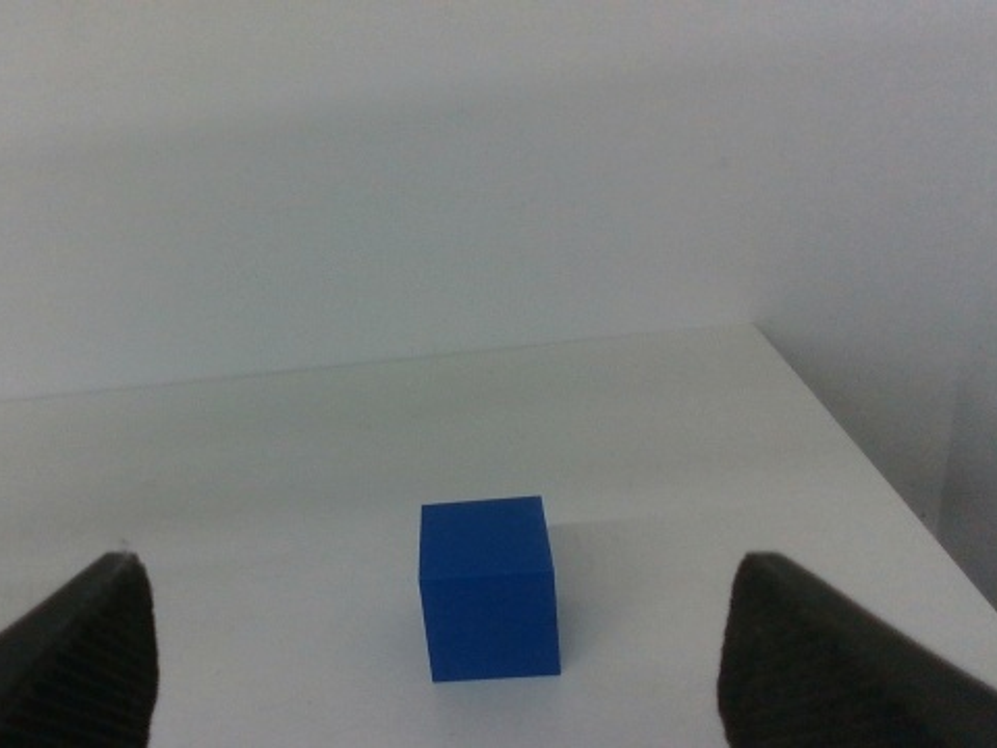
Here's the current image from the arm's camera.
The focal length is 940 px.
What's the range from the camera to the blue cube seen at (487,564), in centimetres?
It's about 34.3 centimetres away.
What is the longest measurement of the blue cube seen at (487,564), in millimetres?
I'd say 67 millimetres.
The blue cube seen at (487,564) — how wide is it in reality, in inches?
I'd say 1.9 inches.
